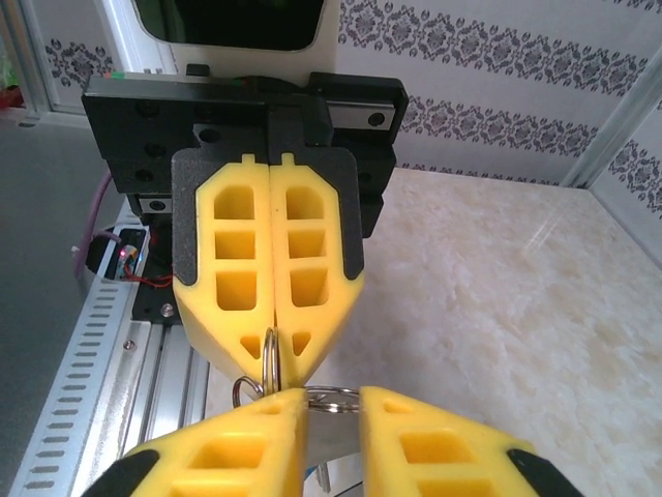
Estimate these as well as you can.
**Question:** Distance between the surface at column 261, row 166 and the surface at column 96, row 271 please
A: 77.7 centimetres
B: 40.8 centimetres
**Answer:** B

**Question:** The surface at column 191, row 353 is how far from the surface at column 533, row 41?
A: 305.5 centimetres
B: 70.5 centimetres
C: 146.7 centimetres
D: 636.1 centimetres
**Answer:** B

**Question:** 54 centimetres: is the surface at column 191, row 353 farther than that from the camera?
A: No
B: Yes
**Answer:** A

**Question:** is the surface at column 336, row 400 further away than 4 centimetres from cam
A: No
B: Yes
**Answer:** B

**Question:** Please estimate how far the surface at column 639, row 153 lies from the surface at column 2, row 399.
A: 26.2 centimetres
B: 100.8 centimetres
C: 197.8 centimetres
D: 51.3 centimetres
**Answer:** B

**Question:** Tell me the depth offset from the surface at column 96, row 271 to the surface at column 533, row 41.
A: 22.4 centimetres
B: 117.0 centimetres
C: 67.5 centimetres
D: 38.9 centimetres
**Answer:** A

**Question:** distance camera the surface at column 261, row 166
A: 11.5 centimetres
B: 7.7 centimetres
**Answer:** A

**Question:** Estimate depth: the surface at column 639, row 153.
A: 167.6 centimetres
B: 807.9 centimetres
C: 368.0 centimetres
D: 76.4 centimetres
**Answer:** D

